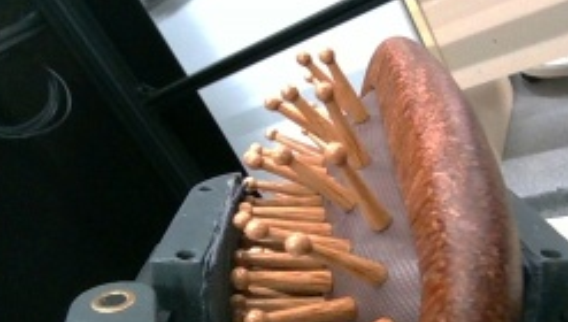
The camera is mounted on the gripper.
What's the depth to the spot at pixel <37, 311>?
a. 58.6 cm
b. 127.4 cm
b. 127.4 cm
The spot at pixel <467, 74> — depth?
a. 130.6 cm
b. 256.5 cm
a. 130.6 cm
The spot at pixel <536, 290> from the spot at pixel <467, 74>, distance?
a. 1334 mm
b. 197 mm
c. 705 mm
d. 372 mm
a. 1334 mm
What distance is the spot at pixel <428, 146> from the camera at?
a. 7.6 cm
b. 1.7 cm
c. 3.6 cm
a. 7.6 cm
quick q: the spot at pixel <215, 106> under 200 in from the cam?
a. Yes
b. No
a. Yes
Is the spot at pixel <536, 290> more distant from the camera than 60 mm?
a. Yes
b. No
a. Yes
